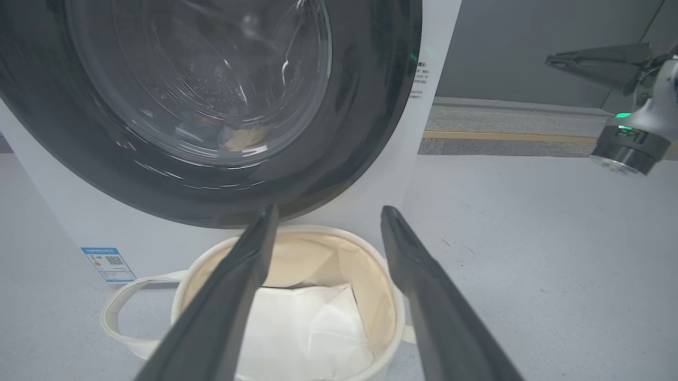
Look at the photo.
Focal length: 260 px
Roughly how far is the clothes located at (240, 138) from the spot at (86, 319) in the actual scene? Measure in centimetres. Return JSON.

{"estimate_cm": 50.2}

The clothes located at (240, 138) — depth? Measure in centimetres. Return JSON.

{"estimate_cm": 42.0}

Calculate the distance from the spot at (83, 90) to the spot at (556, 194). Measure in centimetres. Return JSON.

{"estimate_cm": 132.7}

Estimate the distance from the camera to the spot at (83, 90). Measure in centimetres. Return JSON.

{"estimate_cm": 31.2}

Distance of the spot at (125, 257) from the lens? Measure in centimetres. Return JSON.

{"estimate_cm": 49.2}

